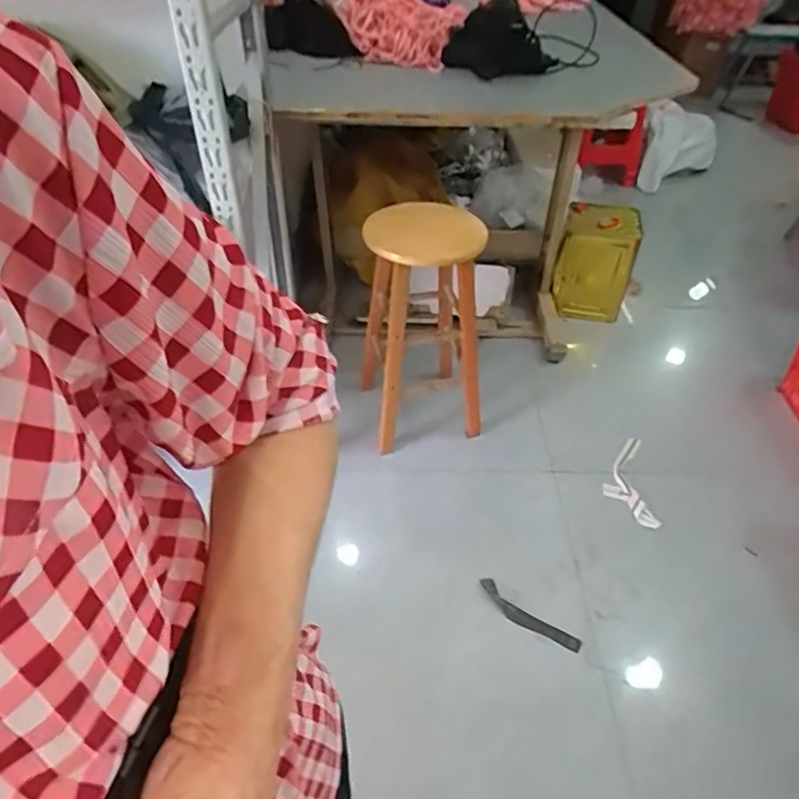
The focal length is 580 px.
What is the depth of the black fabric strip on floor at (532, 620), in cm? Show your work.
Edges: (480, 584), (578, 652)
Actual size: about 25.7 cm
Size in the image = sqrt((578 - 480)^2 + (652 - 584)^2) = 119 px
Depth = focal length * actual size / size in the image = 580 * 25.7 / 119 = 125.3 cm
